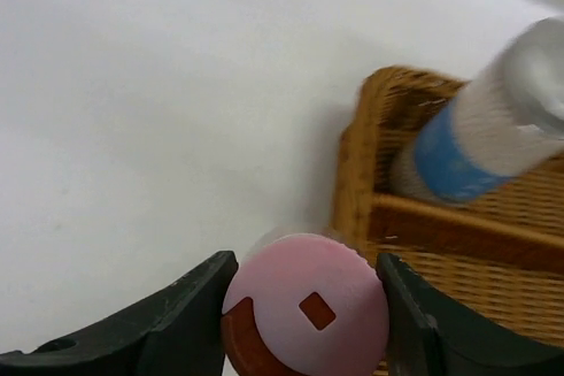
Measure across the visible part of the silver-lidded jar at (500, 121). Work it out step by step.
True span ≈ 5.5 cm
Edges: (467, 85), (538, 162)
Apparent span = √((538 - 467)² + (162 - 85)²) = 105 px
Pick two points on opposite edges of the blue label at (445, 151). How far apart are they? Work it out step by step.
True span ≈ 5.4 cm
Edges: (426, 125), (478, 196)
Apparent span = √((478 - 426)² + (196 - 125)²) = 88 px
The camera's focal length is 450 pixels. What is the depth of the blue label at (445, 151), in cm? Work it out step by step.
Distance = focal length × true span / apparent span = 450 × 5.4 / 88 = 27.6 cm
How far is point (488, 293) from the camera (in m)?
0.327
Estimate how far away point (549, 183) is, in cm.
37.1
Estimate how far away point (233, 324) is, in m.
0.113
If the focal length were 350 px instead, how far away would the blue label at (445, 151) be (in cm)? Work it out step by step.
Distance = focal length × true span / apparent span = 350 × 5.4 / 88 = 21.5 cm
